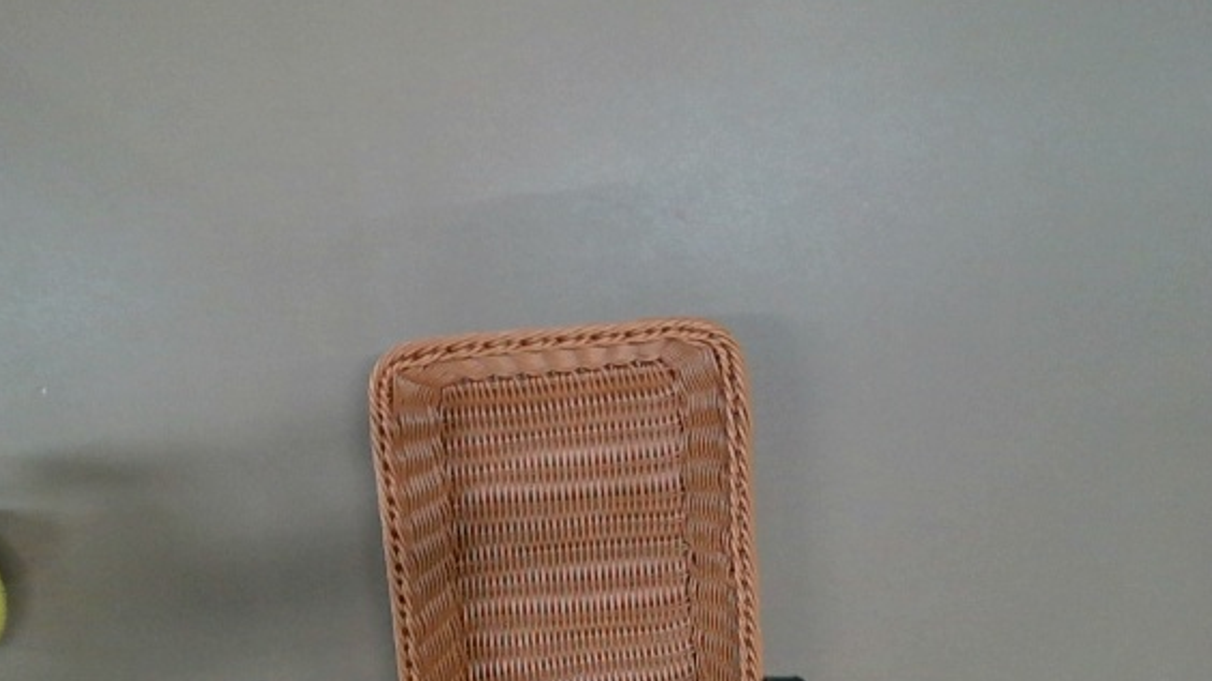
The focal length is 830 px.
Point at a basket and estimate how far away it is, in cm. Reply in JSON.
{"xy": [564, 465], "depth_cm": 59.9}
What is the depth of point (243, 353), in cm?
59.2
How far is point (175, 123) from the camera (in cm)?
57.3
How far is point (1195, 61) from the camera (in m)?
0.560
